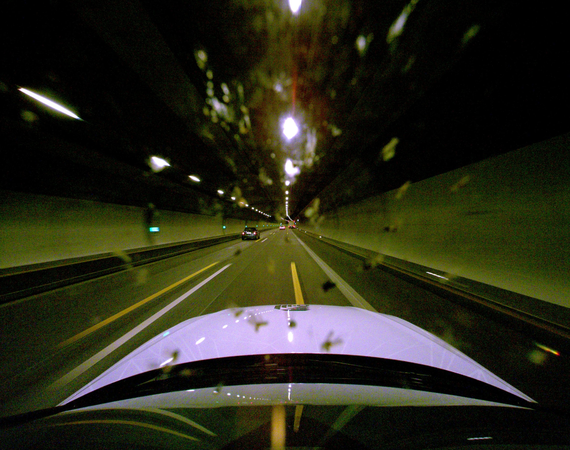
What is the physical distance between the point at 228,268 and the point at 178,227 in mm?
16653

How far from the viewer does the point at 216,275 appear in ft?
21.4

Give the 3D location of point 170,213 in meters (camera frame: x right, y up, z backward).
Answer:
(-11.00, 0.93, -19.84)

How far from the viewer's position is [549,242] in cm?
400

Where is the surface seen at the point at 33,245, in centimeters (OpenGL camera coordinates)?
(-1088, -89, -907)

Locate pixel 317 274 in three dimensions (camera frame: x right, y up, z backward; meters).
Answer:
(0.88, -1.53, -6.57)

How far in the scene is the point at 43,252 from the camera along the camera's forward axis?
30.8 ft

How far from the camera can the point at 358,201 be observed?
14.1 m

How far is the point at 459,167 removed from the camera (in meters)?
5.89

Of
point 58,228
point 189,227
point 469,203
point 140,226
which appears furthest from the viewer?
point 189,227

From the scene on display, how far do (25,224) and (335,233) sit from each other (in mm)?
19395

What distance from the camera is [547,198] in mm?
4064

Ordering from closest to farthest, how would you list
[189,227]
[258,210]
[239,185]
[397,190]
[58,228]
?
[397,190] < [58,228] < [239,185] < [189,227] < [258,210]

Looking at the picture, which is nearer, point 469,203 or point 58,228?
point 469,203

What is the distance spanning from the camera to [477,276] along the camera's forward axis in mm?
5241

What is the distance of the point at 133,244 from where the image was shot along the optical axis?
48.7ft

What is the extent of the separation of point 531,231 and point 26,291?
10970 millimetres

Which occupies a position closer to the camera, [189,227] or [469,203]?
[469,203]

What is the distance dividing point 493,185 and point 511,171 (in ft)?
1.60

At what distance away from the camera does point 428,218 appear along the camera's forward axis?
294 inches

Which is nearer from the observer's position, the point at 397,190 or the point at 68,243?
the point at 397,190

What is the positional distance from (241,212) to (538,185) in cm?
4509

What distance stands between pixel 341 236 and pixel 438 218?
11.4m
